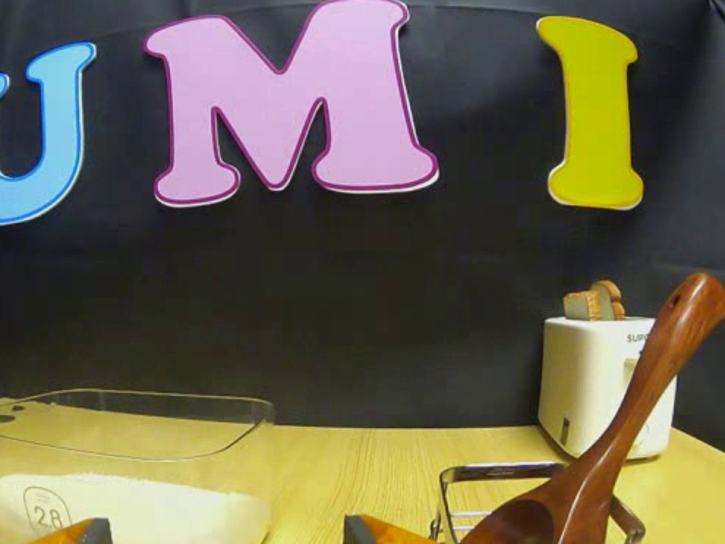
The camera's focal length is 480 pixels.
further back: the wooden spoon at (599,443) or the white toaster at (599,383)	The white toaster.
foreground pick, the surface at (150,282) vs the surface at (421,524)	The surface at (421,524).
the surface at (298,252) z-depth	59.0 centimetres.
dist the white toaster at (599,383) to the wooden spoon at (599,443)	30.9 centimetres.
